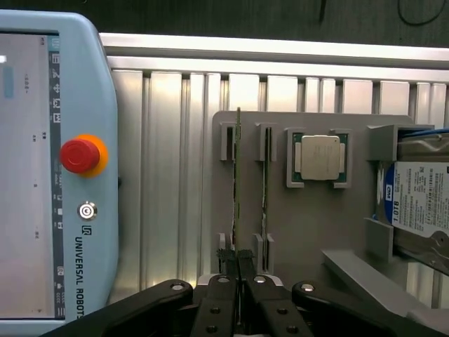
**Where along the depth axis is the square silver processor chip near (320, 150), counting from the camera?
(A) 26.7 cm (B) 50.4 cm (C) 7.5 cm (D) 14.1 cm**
(A) 26.7 cm

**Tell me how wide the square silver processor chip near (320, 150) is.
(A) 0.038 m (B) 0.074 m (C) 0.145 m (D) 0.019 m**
(A) 0.038 m

